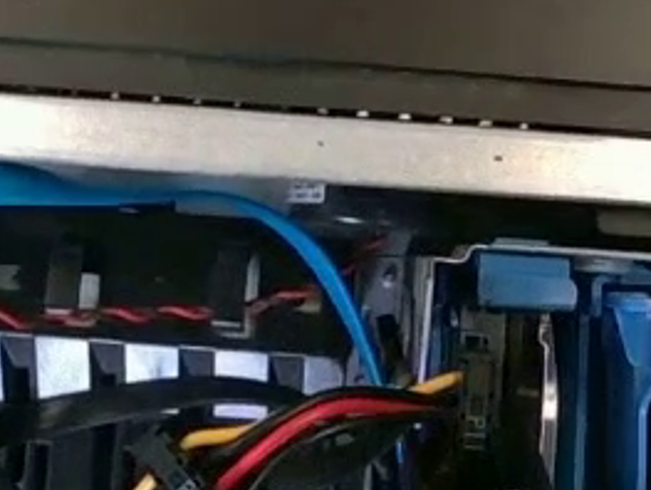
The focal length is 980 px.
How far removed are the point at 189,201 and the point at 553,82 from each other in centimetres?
9.0

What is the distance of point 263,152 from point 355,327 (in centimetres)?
7.0

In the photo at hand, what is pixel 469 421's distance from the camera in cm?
17.2

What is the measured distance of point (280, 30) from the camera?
0.508ft

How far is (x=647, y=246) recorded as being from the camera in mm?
169

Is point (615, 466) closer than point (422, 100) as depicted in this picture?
No

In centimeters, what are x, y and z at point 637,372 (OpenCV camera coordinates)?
(6.0, 2.5, 18.6)

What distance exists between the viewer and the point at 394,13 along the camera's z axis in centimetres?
15.4

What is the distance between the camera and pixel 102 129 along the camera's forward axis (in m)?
0.157

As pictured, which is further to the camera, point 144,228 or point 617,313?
point 144,228

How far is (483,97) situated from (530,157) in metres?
0.012

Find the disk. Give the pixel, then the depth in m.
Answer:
(501, 421), 0.173 m

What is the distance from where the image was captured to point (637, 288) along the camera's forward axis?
19.4 centimetres

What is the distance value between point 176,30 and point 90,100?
0.018 metres

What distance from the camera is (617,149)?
15.3cm

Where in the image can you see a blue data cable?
[100,199]

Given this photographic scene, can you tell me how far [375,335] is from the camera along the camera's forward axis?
223 millimetres

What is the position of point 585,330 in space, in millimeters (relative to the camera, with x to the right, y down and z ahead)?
(54, 18, 200)

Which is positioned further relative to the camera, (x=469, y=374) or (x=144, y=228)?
(x=144, y=228)
